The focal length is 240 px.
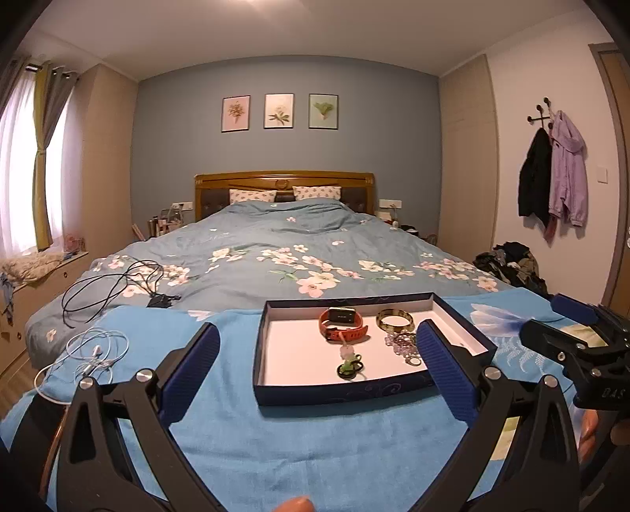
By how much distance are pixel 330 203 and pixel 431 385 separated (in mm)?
1928

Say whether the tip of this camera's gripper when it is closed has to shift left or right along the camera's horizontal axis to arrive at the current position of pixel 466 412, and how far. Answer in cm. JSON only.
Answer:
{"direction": "right", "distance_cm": 5.0}

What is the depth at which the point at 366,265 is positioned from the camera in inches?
38.49

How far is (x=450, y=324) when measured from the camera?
34.4cm

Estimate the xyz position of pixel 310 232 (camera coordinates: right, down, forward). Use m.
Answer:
(-0.042, -0.139, 1.506)

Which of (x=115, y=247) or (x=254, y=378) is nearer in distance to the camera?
(x=254, y=378)

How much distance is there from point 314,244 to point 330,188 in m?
1.196

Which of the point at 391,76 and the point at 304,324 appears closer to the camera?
the point at 304,324

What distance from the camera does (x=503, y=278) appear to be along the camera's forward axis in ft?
4.209

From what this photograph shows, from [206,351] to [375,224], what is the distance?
177.7 cm

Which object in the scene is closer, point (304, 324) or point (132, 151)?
point (304, 324)

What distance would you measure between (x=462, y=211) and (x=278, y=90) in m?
2.261

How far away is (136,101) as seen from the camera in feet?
6.084

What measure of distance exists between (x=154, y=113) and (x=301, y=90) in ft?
5.616

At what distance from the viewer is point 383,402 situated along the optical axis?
0.214 m

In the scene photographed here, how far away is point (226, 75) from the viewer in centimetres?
195.4

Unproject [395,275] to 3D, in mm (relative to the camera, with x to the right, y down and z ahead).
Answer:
(277, 74, 837)

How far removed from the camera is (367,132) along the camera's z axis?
2.267 metres

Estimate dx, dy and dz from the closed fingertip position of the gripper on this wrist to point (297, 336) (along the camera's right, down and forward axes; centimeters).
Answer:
(-2.8, 8.3, 20.3)

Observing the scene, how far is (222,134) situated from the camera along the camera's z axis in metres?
2.146

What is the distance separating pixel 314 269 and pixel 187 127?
7.795ft

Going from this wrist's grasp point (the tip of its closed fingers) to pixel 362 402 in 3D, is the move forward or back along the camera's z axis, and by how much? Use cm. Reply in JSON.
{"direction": "forward", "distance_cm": 8.6}

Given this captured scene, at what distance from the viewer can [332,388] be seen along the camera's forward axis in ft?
0.684

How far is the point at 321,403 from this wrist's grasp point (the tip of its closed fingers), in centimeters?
14.3

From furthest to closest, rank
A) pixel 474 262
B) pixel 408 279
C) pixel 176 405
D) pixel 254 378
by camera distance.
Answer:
pixel 474 262 > pixel 408 279 > pixel 254 378 > pixel 176 405

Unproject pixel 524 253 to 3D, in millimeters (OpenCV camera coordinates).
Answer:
(1478, -10, 1266)

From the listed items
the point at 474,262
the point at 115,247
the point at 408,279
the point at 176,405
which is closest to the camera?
the point at 176,405
